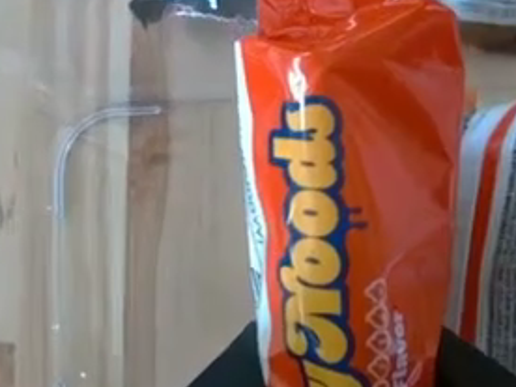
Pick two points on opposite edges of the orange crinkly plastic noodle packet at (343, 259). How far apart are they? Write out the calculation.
True size: about 2.5 cm
Opposite edges: (251, 259), (447, 259)
Size in the image = 447 - 251 = 196 px
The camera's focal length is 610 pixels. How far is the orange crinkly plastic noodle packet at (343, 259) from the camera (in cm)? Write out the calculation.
Depth = focal length * true size / size in the image = 610 * 2.5 / 196 = 7.8 cm
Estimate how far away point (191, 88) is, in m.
0.224
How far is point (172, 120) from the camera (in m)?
0.224
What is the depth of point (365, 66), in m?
0.070
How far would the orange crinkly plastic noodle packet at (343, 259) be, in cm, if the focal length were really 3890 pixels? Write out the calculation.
Depth = focal length * true size / size in the image = 3890 * 2.5 / 196 = 49.6 cm
